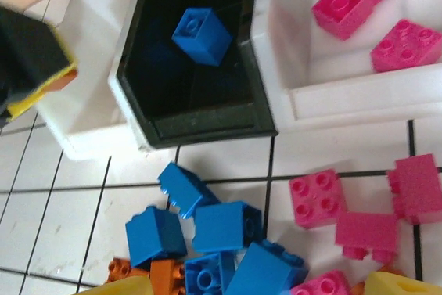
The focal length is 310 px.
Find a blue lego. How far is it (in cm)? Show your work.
Location: (202, 34)
Endpoints: (179, 23), (227, 48)
Span in pixels = √((227 - 179)² + (48 - 23)²) = 54 px
True span ≈ 4.9 cm
Distance = focal length · true span / span in pixels = 310 · 4.9 / 54 = 28.1 cm
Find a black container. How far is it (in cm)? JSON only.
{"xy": [195, 126], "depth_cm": 24.3}
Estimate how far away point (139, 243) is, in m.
0.241
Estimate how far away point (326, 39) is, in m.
0.251
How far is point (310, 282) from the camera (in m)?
0.183
